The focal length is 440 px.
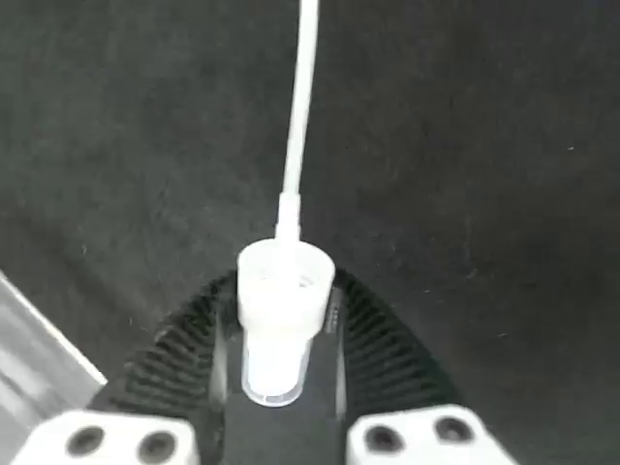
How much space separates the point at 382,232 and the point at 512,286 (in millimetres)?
55

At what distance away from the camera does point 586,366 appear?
0.176 m

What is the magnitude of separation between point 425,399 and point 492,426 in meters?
0.122

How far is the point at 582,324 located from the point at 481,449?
0.124m

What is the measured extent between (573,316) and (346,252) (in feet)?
0.302

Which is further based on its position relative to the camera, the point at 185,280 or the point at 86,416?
the point at 185,280

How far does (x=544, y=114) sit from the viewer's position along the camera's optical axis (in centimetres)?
15.1

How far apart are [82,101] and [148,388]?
0.398ft

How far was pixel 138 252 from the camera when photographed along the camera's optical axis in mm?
177

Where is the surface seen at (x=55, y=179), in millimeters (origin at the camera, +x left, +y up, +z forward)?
(102, 21, 171)

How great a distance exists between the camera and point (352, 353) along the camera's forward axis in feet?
0.328

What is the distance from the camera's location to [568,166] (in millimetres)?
155

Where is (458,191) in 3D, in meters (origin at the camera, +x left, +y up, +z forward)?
(-0.052, 0.015, 0.159)

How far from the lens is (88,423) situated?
7.6 centimetres

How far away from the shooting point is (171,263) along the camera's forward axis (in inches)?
6.96

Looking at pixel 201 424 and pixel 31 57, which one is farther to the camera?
pixel 31 57

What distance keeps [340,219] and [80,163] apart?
102 mm

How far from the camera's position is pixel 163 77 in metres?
0.158

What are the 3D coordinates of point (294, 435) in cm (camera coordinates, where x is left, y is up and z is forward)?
(1.0, -8.8, 19.1)

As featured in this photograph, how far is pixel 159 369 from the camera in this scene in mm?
93
